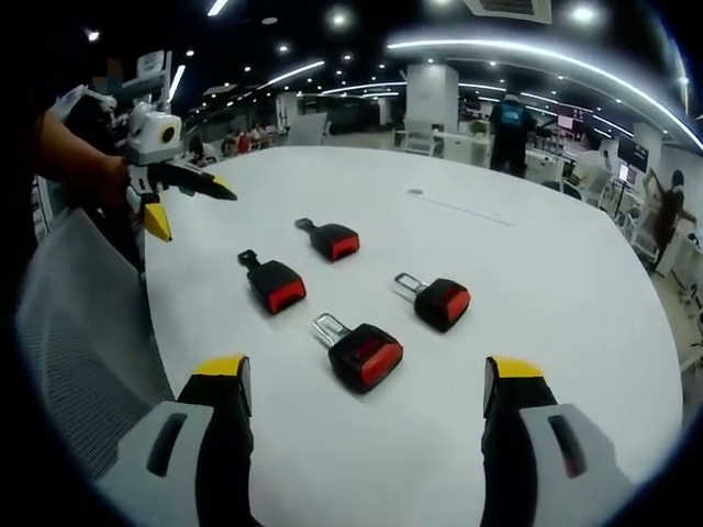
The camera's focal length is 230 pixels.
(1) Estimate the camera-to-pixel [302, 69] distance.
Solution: About 428.2 cm.
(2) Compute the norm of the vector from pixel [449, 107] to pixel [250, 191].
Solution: ~502.0 cm
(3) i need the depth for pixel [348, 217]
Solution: Roughly 46.4 cm.
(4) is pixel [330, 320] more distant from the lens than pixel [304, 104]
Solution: No.
